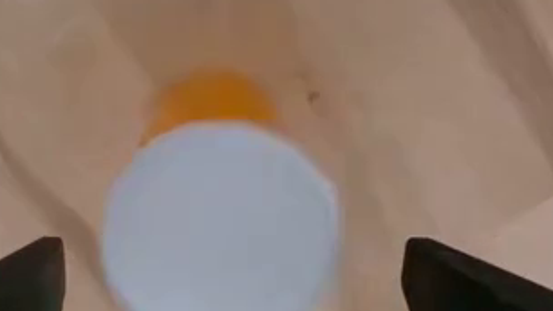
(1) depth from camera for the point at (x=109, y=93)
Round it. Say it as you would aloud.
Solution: Sixteen centimetres
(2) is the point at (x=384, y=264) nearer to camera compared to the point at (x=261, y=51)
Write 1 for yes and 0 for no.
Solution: 0
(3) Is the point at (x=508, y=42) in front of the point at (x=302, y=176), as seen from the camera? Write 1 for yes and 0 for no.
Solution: 0
